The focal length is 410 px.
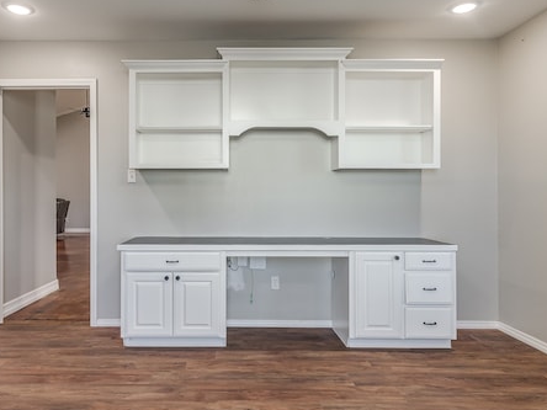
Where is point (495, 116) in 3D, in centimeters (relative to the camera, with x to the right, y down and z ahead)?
(183, -75, 360)

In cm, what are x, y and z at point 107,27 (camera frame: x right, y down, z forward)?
(-129, -138, 299)

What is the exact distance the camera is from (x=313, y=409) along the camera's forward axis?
7.18ft

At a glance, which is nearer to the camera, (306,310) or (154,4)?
(154,4)

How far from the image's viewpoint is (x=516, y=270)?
3.43 m

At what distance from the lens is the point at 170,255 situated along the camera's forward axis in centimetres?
289

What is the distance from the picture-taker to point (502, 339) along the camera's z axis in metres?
3.40

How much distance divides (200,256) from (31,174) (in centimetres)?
217

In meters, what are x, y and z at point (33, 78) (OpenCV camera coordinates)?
(-2.03, -1.07, 3.19)

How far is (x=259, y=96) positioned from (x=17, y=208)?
249cm

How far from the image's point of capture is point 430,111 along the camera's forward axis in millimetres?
3313

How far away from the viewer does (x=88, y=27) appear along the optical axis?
2967mm

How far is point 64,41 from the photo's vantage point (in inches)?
126

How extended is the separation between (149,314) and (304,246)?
1.22 meters

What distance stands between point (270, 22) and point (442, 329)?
2574 mm

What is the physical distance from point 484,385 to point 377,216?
140 cm

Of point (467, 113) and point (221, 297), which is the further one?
point (467, 113)

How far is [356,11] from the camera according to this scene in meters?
2.95

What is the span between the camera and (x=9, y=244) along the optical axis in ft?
11.4

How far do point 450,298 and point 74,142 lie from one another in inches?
379
